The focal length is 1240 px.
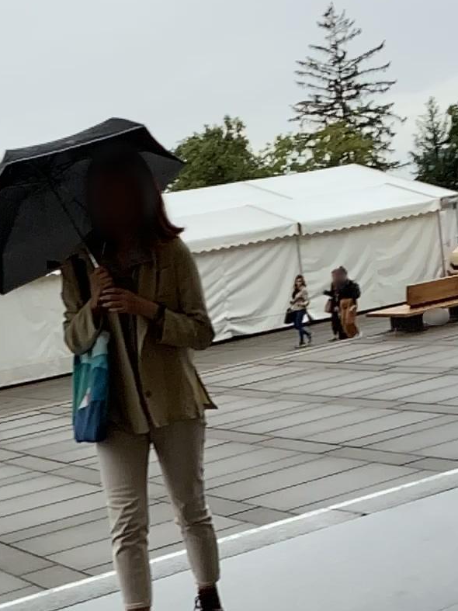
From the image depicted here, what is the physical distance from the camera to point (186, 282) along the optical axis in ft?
13.6

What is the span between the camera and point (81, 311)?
4.13m

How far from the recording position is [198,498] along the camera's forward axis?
13.6 feet

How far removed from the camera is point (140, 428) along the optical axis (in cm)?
405

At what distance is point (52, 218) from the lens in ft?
13.9
